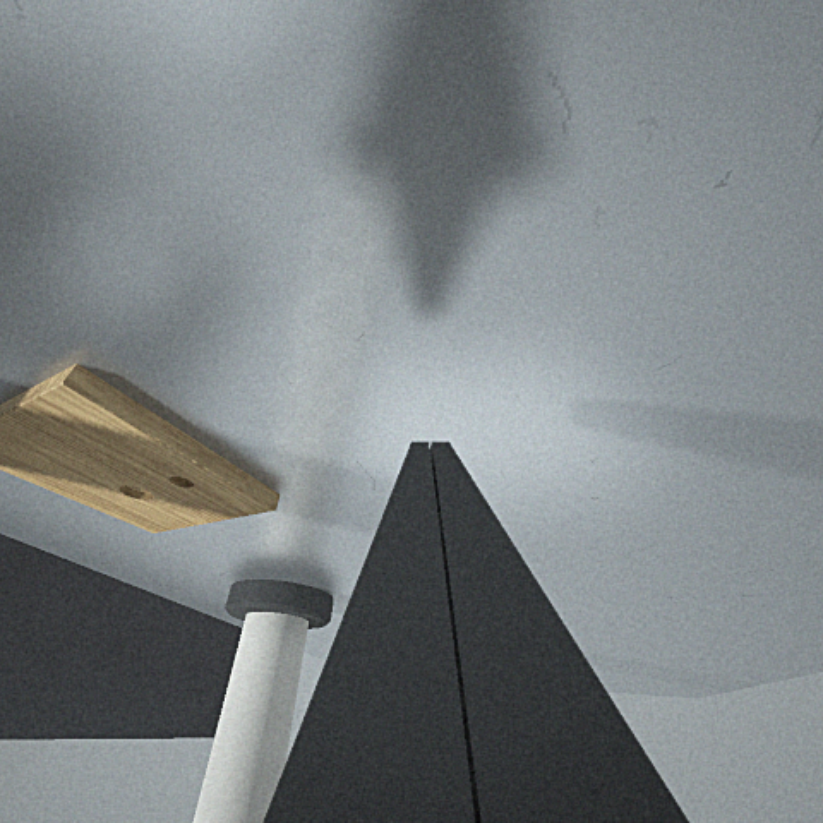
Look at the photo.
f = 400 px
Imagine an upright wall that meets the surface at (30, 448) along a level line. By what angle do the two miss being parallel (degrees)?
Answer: 90
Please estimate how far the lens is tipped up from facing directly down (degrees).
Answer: 52
